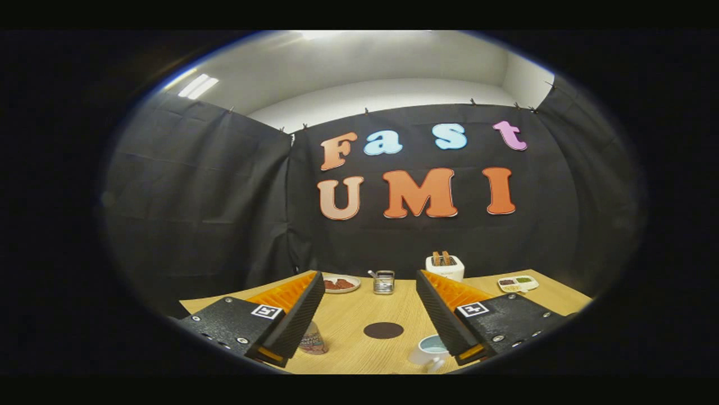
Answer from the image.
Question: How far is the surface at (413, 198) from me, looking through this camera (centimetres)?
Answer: 79.8

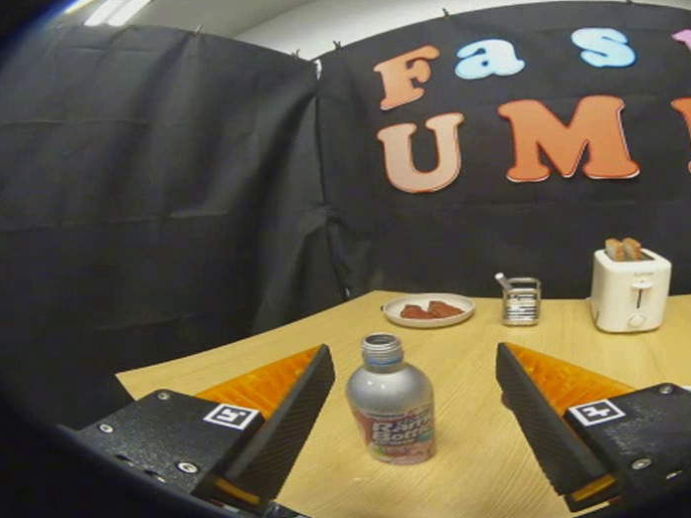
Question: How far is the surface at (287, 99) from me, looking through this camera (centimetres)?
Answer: 98.0

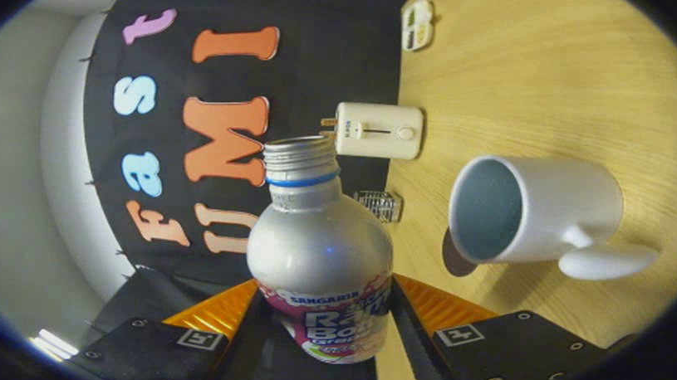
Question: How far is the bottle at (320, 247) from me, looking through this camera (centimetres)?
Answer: 9.7

